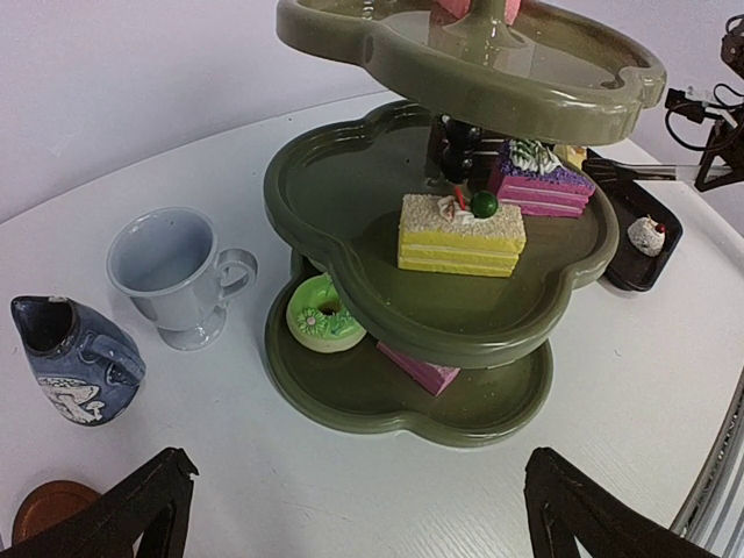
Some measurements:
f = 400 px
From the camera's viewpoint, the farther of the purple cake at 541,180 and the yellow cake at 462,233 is the purple cake.
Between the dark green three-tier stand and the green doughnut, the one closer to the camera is the dark green three-tier stand.
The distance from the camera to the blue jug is 21.9 cm.
